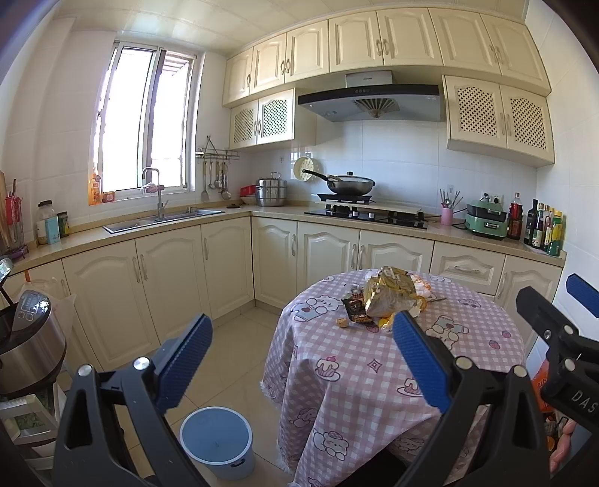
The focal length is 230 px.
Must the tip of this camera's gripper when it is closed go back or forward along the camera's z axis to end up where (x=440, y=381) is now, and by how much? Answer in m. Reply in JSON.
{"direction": "back", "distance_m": 0.064}

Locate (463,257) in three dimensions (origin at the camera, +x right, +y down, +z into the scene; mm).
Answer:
(794, 34, 927)

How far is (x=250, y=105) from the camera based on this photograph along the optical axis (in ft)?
5.76

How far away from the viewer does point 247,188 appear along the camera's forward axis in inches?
82.02

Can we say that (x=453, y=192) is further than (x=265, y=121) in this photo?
No

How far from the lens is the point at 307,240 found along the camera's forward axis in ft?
4.66

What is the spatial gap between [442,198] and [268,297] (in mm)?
1473

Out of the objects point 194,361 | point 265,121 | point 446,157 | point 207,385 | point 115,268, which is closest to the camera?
point 194,361

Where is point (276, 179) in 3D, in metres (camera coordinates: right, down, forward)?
(-0.213, -0.594, 1.873)

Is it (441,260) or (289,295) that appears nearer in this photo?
(441,260)

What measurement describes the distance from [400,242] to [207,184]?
5.424 feet

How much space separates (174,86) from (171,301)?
1856mm

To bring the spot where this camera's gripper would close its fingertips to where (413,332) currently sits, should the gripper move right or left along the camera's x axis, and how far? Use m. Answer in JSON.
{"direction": "right", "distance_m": 0.052}

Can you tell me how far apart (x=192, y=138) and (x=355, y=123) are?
137.3 centimetres

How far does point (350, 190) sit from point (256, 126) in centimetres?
103.8

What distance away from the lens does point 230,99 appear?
5.624 ft

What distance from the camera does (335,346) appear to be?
379mm

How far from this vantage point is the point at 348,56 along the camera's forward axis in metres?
1.09

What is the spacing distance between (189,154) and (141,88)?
809mm

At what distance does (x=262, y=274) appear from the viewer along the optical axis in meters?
1.71

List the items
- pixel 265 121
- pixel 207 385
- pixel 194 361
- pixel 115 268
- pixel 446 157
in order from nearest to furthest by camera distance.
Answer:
pixel 194 361
pixel 115 268
pixel 207 385
pixel 446 157
pixel 265 121

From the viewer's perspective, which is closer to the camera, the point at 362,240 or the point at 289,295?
the point at 362,240

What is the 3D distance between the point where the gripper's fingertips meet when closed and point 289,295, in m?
1.51

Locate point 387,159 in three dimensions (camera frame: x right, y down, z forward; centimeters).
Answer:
(64.1, -68.0, 154.8)

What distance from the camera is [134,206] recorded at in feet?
4.41

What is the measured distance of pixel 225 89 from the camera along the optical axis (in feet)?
5.65

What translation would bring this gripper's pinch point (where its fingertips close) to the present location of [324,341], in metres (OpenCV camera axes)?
(0.041, 0.130, 0.264)
